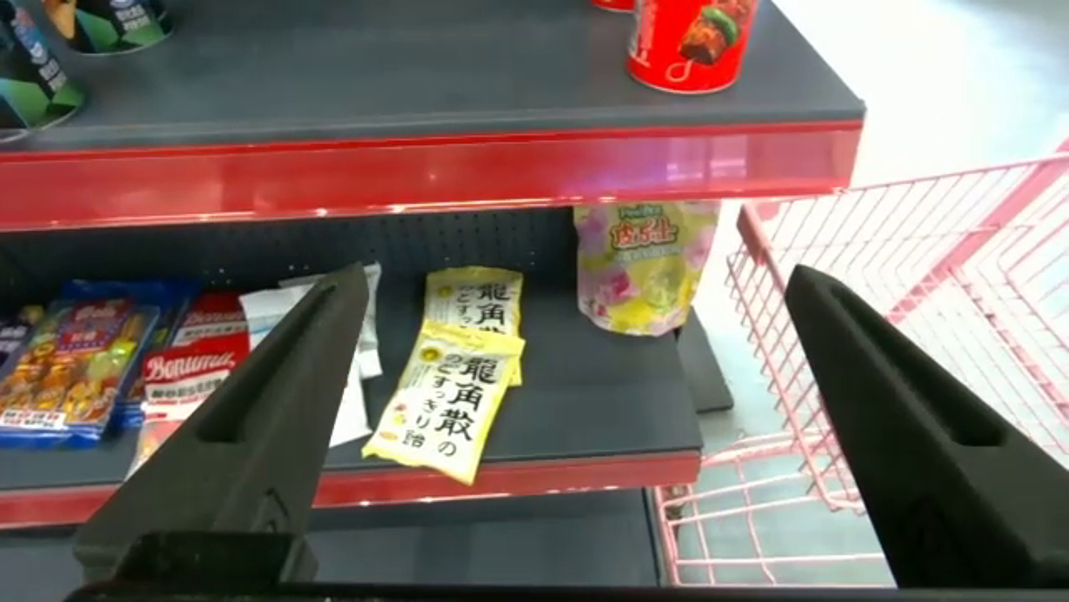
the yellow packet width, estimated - 12.0 cm.
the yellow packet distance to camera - 64.7 cm.
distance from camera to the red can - 28.8 cm.
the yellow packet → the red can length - 45.4 cm.
